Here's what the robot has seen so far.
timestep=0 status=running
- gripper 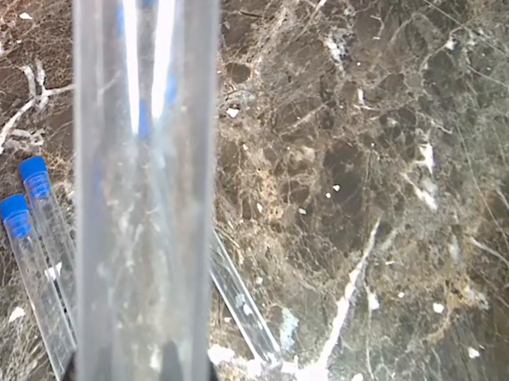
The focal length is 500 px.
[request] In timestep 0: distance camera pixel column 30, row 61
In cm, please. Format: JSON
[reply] {"answer_cm": 31}
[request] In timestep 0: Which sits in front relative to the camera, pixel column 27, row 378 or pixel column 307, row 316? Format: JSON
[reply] {"answer": "pixel column 27, row 378"}
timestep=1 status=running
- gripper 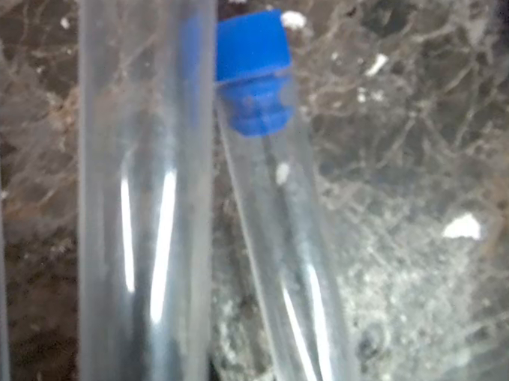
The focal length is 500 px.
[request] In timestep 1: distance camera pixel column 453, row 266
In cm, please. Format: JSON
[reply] {"answer_cm": 12}
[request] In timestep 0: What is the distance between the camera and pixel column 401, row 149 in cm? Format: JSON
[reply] {"answer_cm": 38}
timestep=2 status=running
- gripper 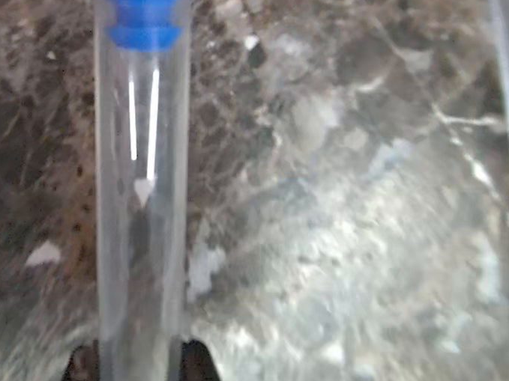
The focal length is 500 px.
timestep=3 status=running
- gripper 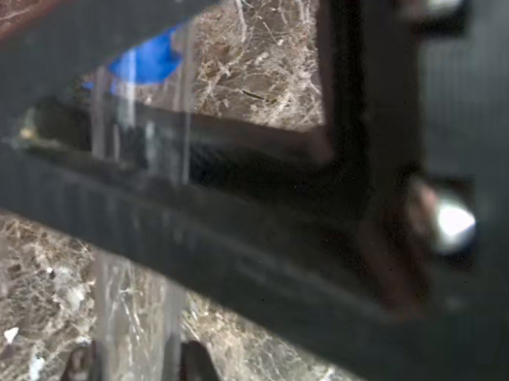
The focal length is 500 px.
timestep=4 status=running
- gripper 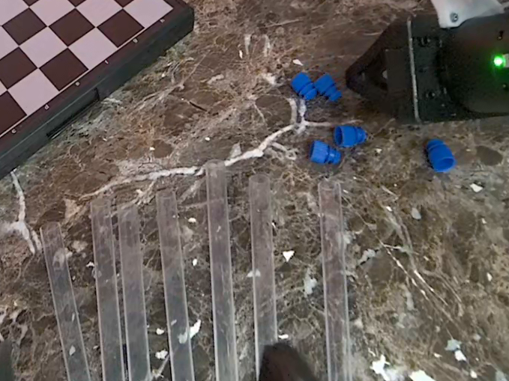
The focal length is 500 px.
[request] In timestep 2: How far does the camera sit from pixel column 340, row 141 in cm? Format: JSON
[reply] {"answer_cm": 12}
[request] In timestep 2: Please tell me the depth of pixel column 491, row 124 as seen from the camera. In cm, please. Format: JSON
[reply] {"answer_cm": 13}
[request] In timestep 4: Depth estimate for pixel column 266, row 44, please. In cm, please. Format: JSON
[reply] {"answer_cm": 47}
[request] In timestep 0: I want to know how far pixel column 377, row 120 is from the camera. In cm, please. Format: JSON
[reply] {"answer_cm": 38}
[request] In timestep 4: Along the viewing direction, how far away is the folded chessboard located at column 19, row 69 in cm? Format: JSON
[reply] {"answer_cm": 39}
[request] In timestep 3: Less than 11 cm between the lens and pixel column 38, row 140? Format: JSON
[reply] {"answer": true}
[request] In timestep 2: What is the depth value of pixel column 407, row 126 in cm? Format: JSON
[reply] {"answer_cm": 12}
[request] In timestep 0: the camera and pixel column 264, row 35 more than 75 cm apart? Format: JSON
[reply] {"answer": false}
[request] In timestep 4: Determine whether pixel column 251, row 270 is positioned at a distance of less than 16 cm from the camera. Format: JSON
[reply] {"answer": false}
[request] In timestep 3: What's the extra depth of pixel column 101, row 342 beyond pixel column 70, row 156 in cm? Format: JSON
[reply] {"answer_cm": 3}
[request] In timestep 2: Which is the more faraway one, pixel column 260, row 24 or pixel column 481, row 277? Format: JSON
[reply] {"answer": "pixel column 481, row 277"}
